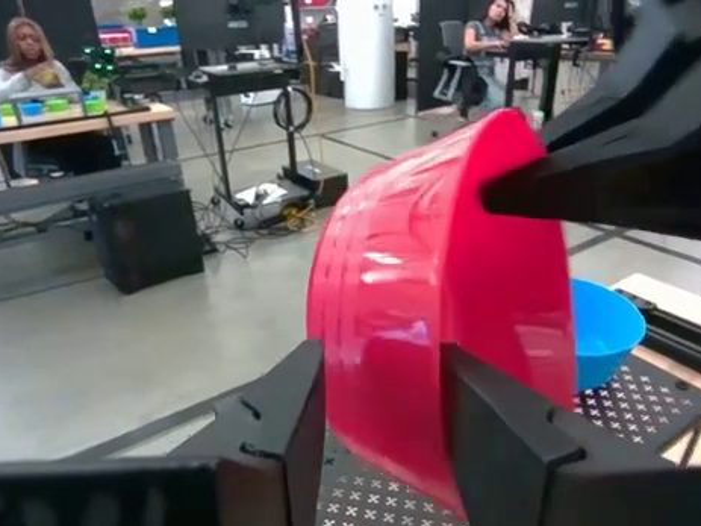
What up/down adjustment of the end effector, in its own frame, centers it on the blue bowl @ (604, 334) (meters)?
down 0.131 m
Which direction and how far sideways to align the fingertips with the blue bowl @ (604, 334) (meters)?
right 0.213 m
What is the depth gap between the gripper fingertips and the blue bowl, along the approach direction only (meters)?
0.277 m
